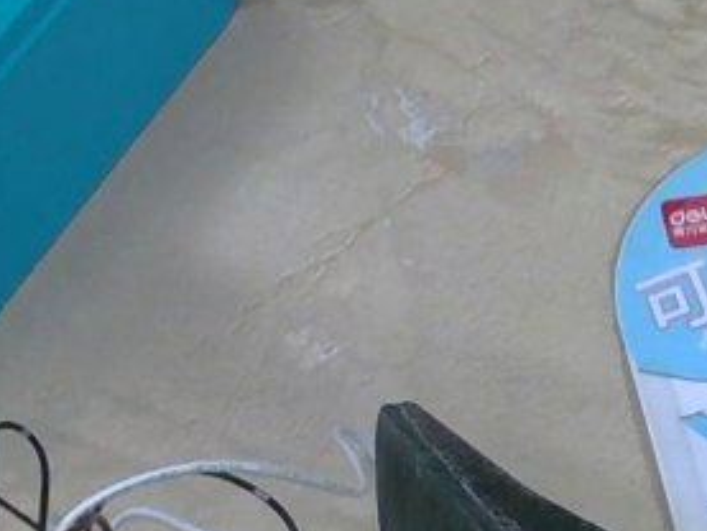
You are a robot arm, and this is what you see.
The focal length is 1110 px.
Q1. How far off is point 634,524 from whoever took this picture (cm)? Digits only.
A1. 22.6

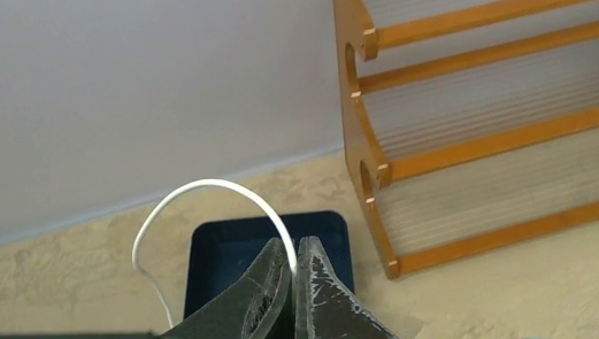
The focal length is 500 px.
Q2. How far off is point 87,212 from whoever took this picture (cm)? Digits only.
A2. 69.2

